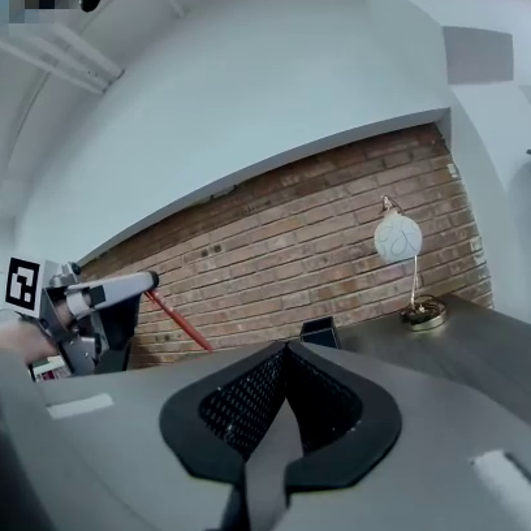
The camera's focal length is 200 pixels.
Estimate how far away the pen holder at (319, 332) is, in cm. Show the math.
Actual span ≈ 9.2 cm
Opposite edges: (299, 332), (336, 332)
Apparent span = 336 − 299 = 37 px
Depth = focal length × actual span / apparent span = 200 × 9.2 / 37 = 49.7 cm
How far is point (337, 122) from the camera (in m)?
0.599
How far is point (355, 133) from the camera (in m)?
0.620
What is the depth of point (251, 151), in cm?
66.0
